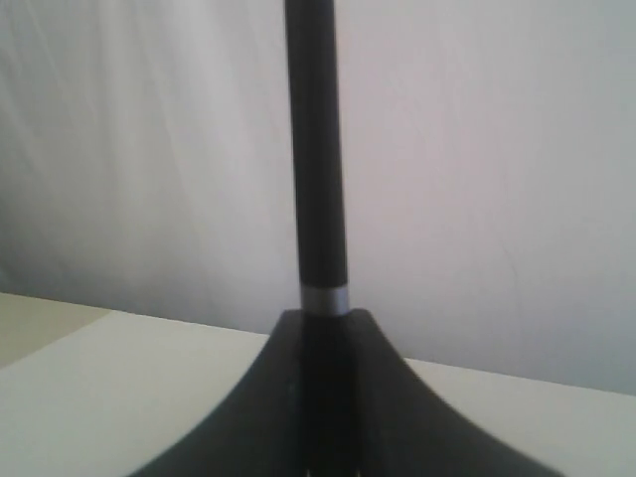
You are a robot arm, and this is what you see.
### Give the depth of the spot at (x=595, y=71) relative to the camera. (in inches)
19.1 inches

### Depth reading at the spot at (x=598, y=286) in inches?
21.5 inches

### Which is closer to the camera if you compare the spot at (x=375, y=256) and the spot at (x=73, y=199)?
the spot at (x=375, y=256)

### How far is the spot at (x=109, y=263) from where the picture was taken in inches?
42.0 inches

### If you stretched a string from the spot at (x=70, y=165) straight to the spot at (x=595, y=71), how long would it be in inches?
37.7 inches

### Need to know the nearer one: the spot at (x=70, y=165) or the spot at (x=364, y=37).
the spot at (x=364, y=37)

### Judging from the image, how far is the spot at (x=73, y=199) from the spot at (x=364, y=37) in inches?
30.1 inches

